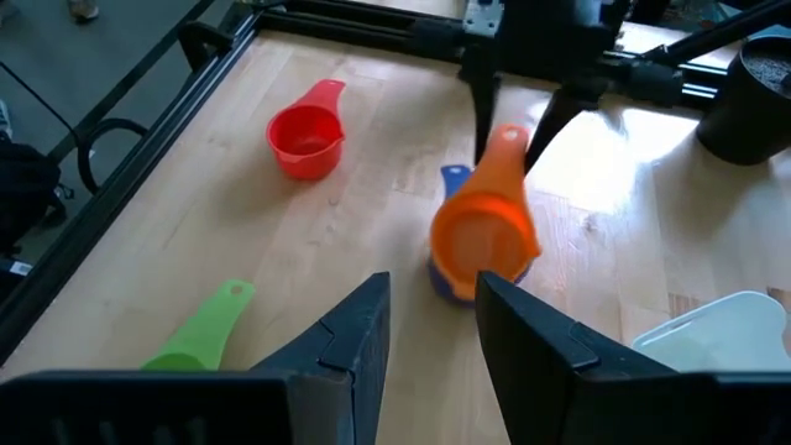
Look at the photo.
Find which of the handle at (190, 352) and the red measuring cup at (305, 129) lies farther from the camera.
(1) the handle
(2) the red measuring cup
(2) the red measuring cup
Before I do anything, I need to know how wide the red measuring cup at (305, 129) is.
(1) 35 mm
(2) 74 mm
(2) 74 mm
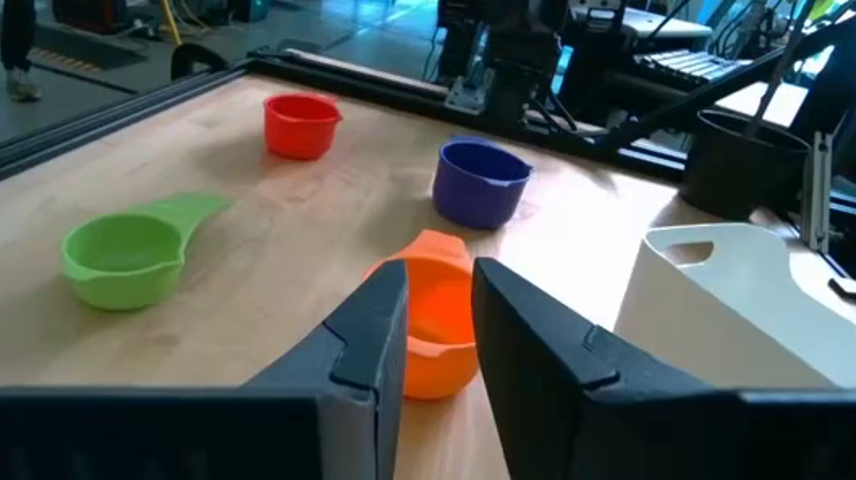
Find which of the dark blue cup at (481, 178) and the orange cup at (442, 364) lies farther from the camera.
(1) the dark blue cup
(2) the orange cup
(1) the dark blue cup
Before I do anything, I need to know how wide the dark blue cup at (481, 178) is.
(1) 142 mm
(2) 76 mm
(2) 76 mm
